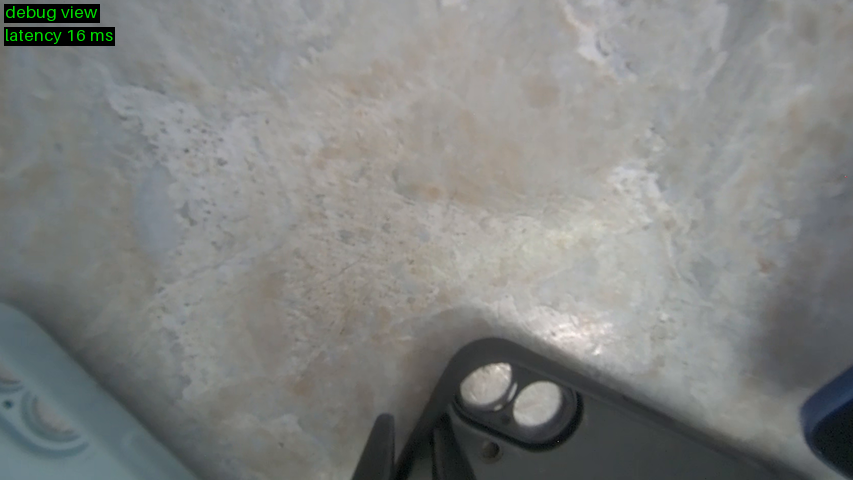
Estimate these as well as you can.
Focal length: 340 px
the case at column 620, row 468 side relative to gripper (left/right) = Right
